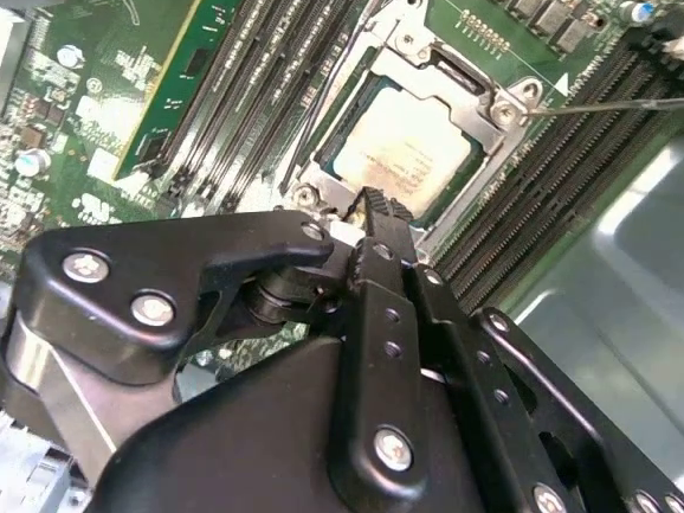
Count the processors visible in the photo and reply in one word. One
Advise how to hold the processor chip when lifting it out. Gently, by its edges
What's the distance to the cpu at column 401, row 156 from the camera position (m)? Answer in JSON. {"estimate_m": 0.180}
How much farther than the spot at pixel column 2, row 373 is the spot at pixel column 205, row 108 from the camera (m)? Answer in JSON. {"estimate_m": 0.098}
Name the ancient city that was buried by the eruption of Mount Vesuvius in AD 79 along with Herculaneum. Pompeii
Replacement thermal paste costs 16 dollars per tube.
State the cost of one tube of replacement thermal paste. 16 dollars
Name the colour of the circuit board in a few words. Green
